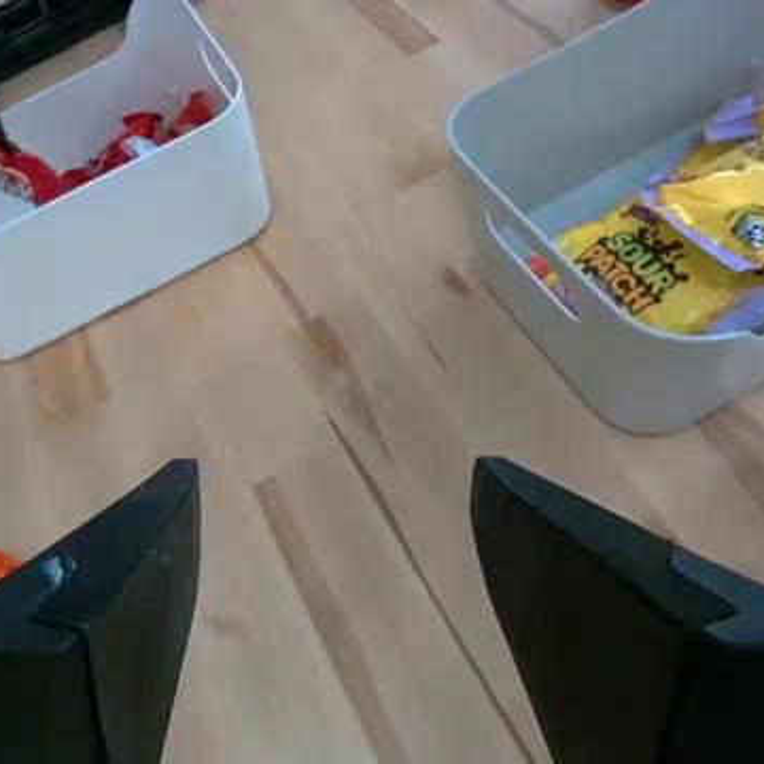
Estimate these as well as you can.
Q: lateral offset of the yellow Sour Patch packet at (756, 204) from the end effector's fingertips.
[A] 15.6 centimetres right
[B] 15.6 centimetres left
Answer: [A] 15.6 centimetres right
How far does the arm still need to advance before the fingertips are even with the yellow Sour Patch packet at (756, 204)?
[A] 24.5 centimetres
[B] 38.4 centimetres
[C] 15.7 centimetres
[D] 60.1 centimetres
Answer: [C] 15.7 centimetres
